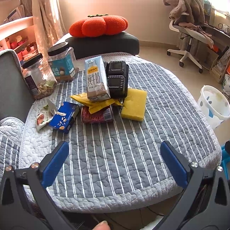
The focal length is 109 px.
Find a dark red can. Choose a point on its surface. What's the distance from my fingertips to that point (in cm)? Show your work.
Where the fingertips would meet: at (113, 139), depth ≈ 13.1 cm
Dark red can: at (96, 115), depth ≈ 27.2 cm
Ahead = object depth - fingertip depth = 27.2 - 13.1 = 14.1 cm
Right of the fingertips ≈ -4.3 cm
Down from the fingertips ≈ -2.5 cm
Total distance = sqrt(ahead^2 + right^2 + down^2) = sqrt(14.1^2 + (-4.3)^2 + (-2.5)^2) = 15.0 cm
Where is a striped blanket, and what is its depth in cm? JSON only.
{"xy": [118, 156], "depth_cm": 24.1}
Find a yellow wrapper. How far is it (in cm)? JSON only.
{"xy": [92, 102], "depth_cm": 26.0}
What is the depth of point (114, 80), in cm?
27.8
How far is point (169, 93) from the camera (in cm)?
36.7
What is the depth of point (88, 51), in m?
0.540
